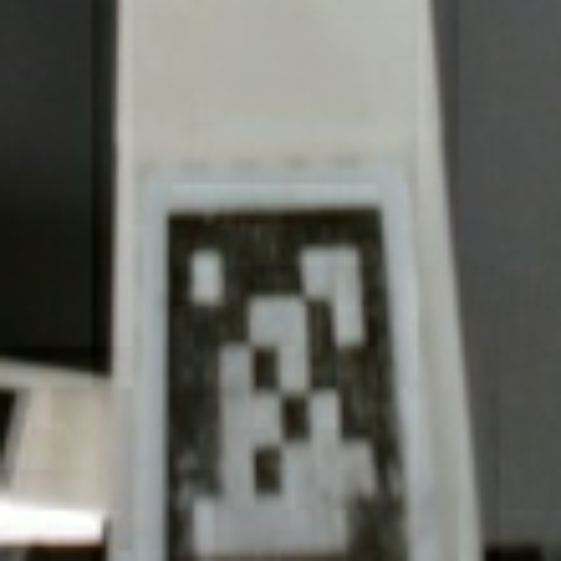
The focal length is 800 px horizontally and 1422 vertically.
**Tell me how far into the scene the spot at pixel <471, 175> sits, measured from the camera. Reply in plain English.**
Relative to the camera, the spot at pixel <471, 175> sits at a depth of 0.169 m.

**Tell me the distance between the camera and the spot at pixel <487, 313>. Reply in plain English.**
The range from the camera to the spot at pixel <487, 313> is 0.174 m.

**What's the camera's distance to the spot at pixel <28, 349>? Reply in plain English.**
The spot at pixel <28, 349> is at a depth of 0.159 m.

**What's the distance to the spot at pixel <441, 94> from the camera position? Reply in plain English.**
The camera is separated from the spot at pixel <441, 94> by 0.165 m.

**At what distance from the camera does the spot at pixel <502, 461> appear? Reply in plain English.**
The spot at pixel <502, 461> lies at roughly 0.181 m from the camera.

